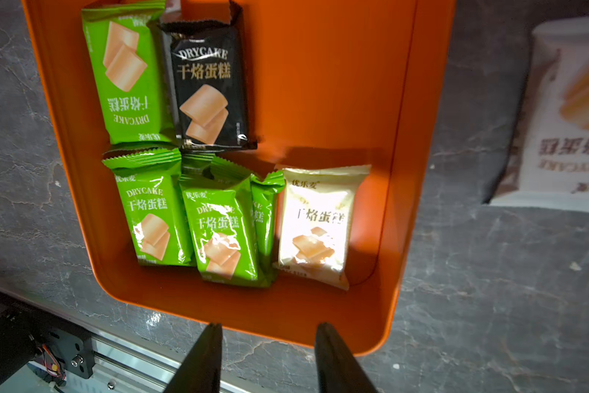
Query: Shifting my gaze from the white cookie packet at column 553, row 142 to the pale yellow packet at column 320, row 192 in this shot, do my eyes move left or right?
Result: Left
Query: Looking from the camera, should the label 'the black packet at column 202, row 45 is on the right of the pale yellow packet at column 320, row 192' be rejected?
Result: Yes
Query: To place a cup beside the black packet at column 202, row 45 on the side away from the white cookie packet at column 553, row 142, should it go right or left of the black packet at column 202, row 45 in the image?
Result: Left
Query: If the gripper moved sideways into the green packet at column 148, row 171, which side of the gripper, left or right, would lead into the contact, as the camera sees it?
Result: Left
